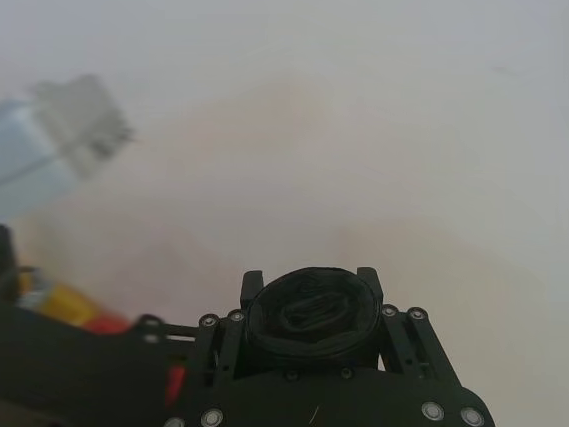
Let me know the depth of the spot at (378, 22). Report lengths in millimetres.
200 mm.
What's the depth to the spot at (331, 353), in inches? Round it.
5 in.
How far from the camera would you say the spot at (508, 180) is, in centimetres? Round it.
20 cm.
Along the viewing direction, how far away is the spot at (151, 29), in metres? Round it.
0.26 m.
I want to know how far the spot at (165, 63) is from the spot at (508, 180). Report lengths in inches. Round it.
9 in.
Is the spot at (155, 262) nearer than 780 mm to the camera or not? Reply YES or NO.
YES.
